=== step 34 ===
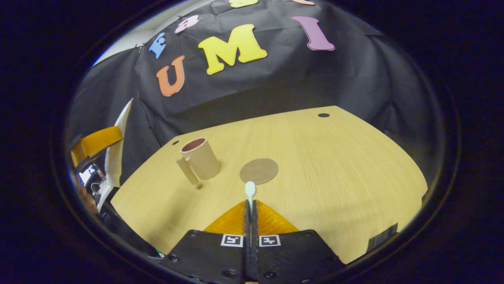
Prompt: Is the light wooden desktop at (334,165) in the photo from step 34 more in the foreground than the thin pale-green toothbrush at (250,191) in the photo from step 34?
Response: No

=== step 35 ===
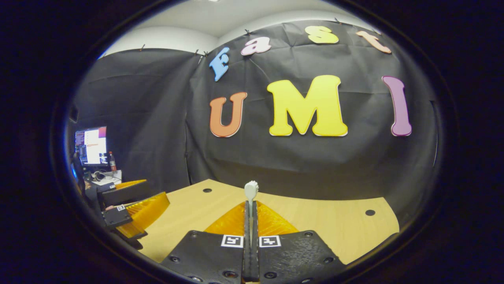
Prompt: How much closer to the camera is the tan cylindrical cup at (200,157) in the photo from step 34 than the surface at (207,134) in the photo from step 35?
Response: 560mm

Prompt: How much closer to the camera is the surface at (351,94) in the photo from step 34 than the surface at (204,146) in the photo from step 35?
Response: 378mm

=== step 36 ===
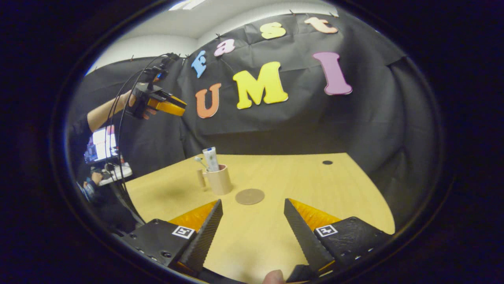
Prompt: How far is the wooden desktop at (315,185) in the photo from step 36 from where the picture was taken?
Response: 359mm

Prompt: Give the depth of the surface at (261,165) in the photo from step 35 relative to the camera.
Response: 589mm

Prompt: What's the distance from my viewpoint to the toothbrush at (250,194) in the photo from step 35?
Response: 138mm

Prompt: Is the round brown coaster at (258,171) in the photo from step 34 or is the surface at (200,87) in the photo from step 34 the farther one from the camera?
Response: The surface at (200,87) in the photo from step 34

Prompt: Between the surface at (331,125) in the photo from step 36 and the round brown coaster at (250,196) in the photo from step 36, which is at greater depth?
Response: The surface at (331,125) in the photo from step 36

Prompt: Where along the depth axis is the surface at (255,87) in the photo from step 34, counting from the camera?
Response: 558mm

